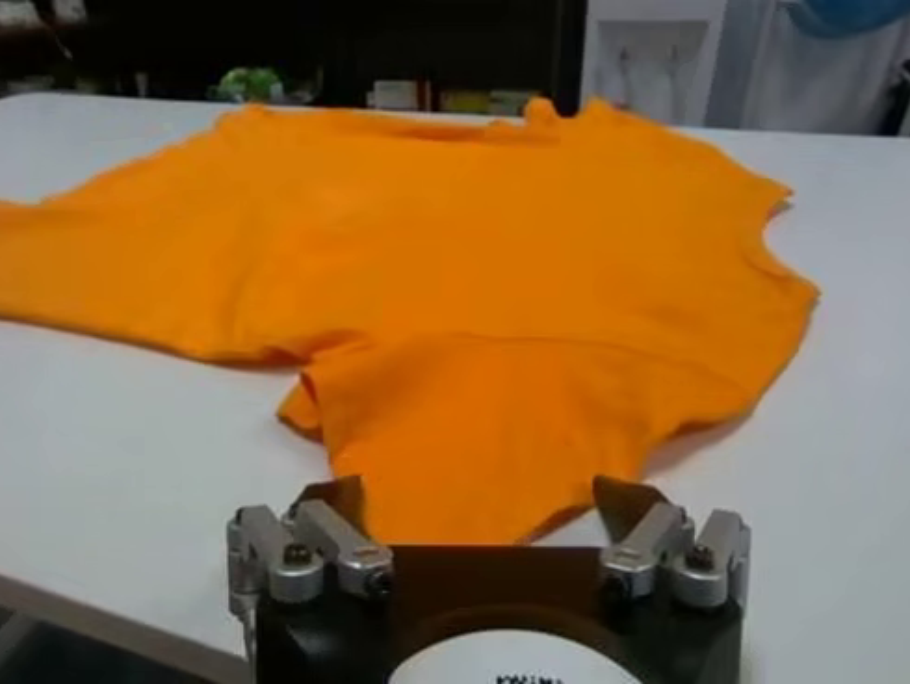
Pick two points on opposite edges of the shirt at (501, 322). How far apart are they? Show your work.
Actual size ≈ 38.9 cm
Opposite edges: (77, 331), (809, 316)
Size in pixels = √((809 − 77)² + (331 − 316)²) = 732 px
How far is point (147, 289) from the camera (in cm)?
36.2
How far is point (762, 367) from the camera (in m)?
0.280
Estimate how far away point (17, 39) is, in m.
1.508
